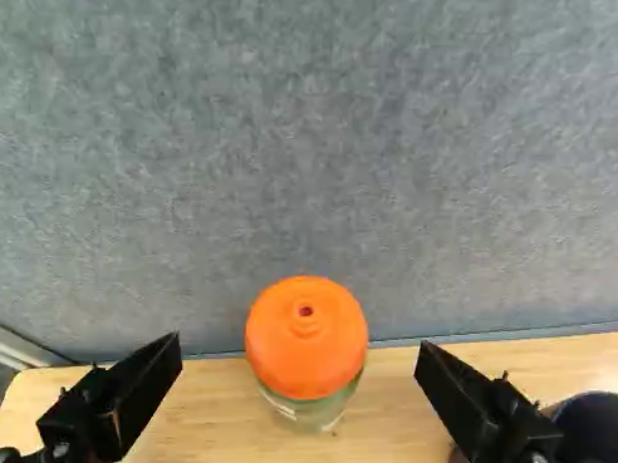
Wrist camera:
* **width of the orange cap in scene:** 67 millimetres
* **the orange cap distance from lens:** 152 millimetres
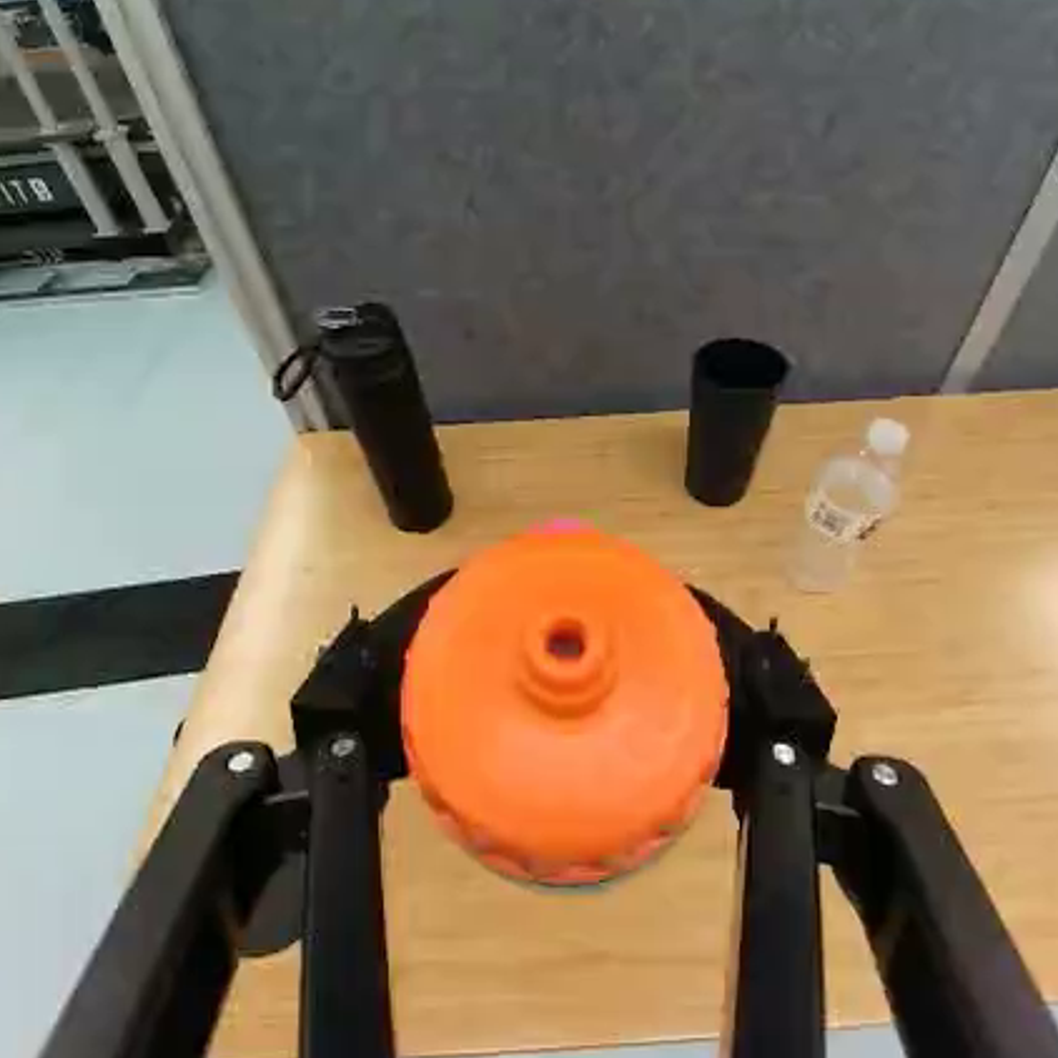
* **width of the black cup at pixel (x=720, y=442) in scene:** 75 millimetres
* **the black cup at pixel (x=720, y=442) distance from lens:** 599 millimetres
